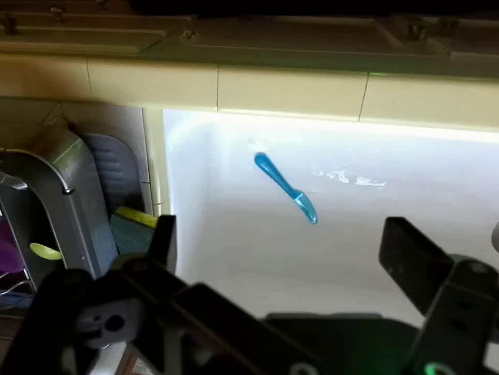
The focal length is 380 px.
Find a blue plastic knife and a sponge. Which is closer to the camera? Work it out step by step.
Blue plastic knife: at (279, 178), depth ≈ 66.6 cm
Sponge: at (132, 232), depth ≈ 47.4 cm
Comparison: 47.4 < 66.6
Closer to the camera: sponge
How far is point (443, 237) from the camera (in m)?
0.668
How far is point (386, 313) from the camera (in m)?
0.765
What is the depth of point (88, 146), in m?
0.457
